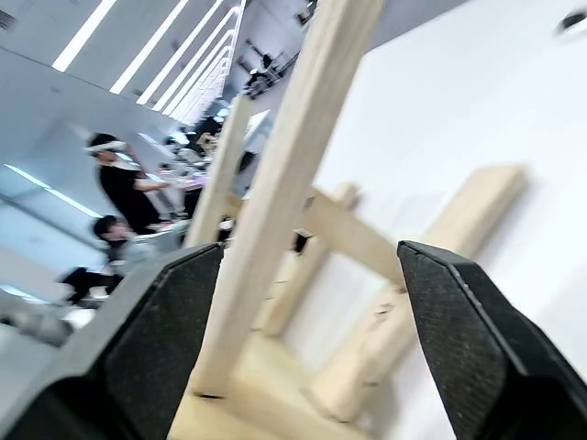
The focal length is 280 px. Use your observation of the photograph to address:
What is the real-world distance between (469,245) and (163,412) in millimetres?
202

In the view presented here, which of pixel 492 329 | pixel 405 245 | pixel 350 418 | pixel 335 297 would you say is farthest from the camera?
pixel 335 297

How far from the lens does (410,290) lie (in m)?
0.093

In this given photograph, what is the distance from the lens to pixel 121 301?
0.059m

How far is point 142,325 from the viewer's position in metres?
0.058

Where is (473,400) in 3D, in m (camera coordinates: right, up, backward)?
(0.036, -0.036, -0.060)

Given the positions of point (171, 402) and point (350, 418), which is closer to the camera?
point (171, 402)

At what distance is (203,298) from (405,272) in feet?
0.221

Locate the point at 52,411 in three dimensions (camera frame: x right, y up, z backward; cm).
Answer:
(-4.1, -2.9, -4.5)

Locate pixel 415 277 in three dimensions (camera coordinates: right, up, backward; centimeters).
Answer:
(3.5, -1.4, -8.8)

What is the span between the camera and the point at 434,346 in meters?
0.077

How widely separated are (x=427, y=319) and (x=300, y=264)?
0.912 feet

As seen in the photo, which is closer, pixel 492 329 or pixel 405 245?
pixel 492 329

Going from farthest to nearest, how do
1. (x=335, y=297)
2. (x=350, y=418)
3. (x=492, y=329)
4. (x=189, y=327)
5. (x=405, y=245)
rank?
(x=335, y=297) → (x=350, y=418) → (x=405, y=245) → (x=189, y=327) → (x=492, y=329)

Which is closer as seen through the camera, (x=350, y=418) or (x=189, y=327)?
(x=189, y=327)

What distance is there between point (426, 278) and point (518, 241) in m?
0.161

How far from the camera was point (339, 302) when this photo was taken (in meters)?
0.291

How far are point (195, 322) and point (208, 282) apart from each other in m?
0.014

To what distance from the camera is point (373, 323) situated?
0.701 feet

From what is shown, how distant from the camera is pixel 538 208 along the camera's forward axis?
195 millimetres

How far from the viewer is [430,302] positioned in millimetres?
78

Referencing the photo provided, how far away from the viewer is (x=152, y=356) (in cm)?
6.1

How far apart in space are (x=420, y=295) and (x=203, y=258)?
0.067m
